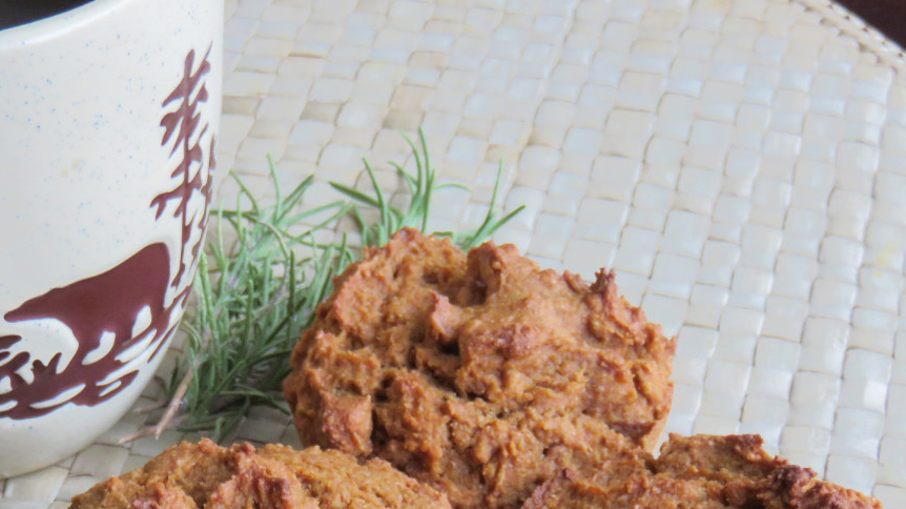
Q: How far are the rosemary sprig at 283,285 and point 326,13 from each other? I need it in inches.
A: 3.6 inches
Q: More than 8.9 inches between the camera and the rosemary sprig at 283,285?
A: yes
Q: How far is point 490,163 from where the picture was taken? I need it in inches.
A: 18.1 inches
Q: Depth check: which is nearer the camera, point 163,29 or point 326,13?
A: point 163,29
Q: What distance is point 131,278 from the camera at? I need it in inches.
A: 14.3 inches
